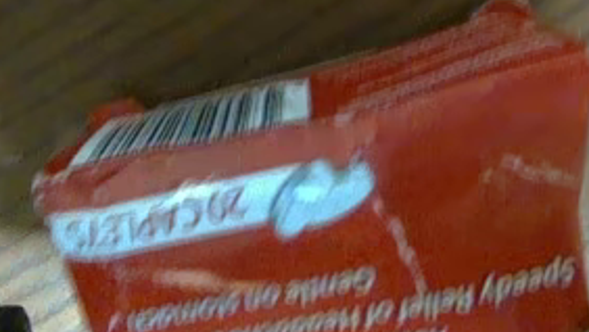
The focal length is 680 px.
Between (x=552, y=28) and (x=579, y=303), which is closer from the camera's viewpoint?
(x=579, y=303)

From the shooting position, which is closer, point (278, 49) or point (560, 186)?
point (560, 186)

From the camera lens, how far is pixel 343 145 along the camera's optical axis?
0.241 ft

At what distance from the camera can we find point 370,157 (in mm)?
74

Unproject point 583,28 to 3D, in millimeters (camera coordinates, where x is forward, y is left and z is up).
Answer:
(106, -47, 22)

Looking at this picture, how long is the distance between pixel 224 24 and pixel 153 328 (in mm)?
49

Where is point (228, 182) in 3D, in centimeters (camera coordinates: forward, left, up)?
(7.6, 0.7, -0.2)

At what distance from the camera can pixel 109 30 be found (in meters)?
0.107

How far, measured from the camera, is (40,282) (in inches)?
4.76

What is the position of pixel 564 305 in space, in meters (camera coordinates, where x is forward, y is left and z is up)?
(0.078, -0.031, -0.016)

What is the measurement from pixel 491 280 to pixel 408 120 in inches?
0.83

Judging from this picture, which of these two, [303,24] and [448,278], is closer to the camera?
[448,278]

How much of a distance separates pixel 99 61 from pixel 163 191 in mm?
41

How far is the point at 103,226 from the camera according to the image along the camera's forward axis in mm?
79

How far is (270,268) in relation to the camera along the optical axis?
3.07 inches

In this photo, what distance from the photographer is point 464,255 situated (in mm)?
76

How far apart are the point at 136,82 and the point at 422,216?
56mm

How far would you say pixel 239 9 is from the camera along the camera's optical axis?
10.6cm

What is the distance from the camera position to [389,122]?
7.3 cm

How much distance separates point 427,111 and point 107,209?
37 mm
